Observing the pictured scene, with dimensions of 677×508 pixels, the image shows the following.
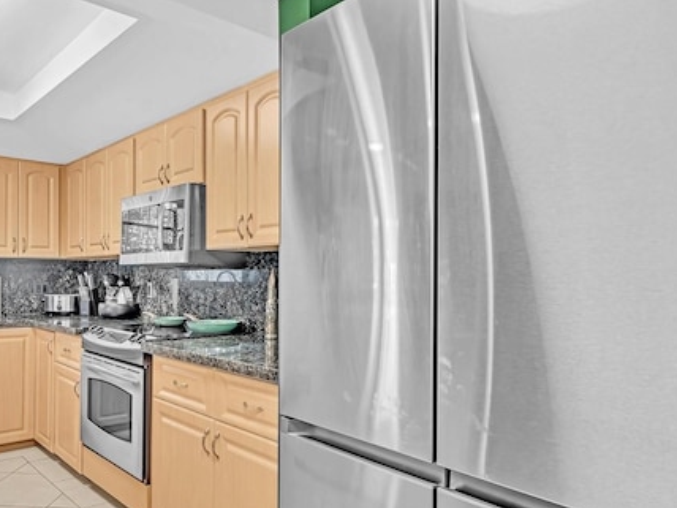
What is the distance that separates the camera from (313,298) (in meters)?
1.44

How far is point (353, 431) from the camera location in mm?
1319

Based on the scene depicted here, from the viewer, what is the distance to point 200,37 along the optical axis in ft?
7.35

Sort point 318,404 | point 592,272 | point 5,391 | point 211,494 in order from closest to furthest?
point 592,272 → point 318,404 → point 211,494 → point 5,391

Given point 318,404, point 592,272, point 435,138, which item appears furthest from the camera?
point 318,404

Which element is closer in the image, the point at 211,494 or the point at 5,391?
the point at 211,494

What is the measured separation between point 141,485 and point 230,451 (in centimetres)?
84

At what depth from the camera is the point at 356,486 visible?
4.28ft

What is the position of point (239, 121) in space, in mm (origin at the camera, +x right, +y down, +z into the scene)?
(-464, -612, 2719)

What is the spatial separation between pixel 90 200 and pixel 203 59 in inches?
79.8

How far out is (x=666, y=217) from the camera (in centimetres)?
89

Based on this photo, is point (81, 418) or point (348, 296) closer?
point (348, 296)

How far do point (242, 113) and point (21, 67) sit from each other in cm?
134

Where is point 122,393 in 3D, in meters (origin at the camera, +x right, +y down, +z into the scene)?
(-1.06, 0.68, 2.72)

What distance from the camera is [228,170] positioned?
2772 millimetres

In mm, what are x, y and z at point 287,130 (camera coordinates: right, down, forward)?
(-140, -324, 1561)

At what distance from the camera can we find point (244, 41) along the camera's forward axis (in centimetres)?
222

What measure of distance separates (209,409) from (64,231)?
9.24 ft

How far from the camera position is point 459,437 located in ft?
3.64

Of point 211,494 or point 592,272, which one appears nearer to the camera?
point 592,272

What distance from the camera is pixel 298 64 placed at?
153 cm

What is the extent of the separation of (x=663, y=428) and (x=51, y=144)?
4.01 meters

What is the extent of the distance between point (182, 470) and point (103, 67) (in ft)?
6.00
